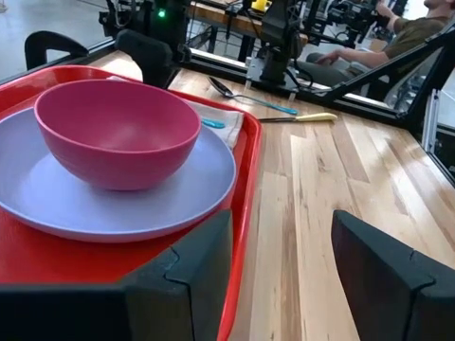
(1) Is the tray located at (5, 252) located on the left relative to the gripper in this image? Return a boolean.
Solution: True
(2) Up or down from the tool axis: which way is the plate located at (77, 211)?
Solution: Down
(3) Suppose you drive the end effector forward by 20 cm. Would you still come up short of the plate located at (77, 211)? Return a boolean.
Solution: False
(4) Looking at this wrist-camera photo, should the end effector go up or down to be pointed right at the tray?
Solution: Down
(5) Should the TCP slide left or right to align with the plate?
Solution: Left
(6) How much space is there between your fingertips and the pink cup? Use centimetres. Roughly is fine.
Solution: Approximately 31 cm
